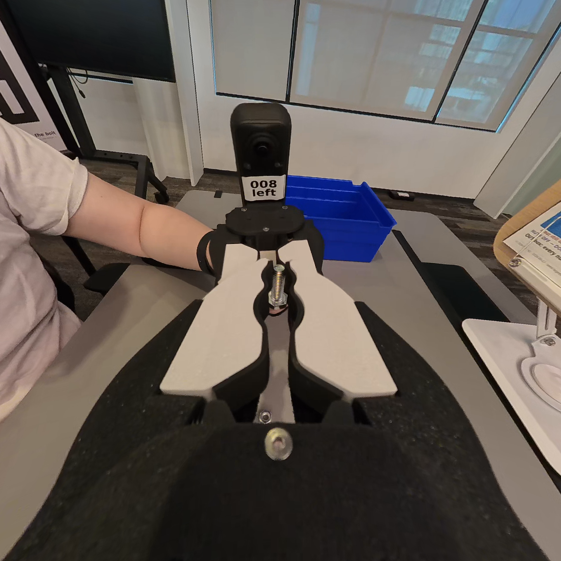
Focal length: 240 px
**I'd like to know which is nearer the camera: the spot at pixel [486, 270] or the bolt seen at [278, 285]. Reply in plain English.**
The bolt seen at [278, 285].

**dist the spot at pixel [415, 144] to the bolt seen at [278, 285]? Roughly is fine. Reply in plain English.**
Somewhere around 3.2 metres.

**quick q: the spot at pixel [533, 172] under 4 metres from the cam?**
yep

**How far does the spot at pixel [536, 416] lie from the point of view of this shot? Roughly is fine. Reply in plain English.**
0.3 metres, roughly.

**how far away is the spot at pixel [486, 270] from the spot at pixel [454, 86]
Roughly is fine. Reply in plain English.**
Somewhere around 2.8 metres.

